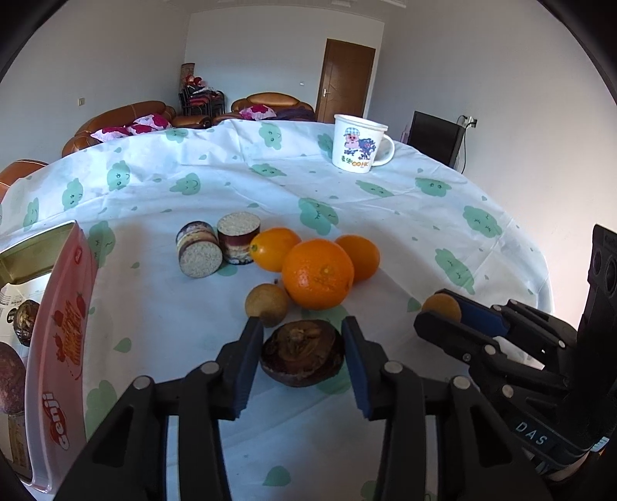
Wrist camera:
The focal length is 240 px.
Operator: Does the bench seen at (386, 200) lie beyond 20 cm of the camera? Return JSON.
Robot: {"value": true}
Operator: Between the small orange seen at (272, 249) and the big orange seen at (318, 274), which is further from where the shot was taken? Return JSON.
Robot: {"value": "small orange"}
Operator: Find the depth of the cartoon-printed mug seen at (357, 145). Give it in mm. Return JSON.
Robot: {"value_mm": 362}
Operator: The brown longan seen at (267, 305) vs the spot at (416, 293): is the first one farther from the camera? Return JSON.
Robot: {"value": false}
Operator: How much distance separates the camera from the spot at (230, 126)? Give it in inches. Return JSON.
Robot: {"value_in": 14.3}
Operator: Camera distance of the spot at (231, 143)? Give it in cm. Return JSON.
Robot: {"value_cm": 36.0}
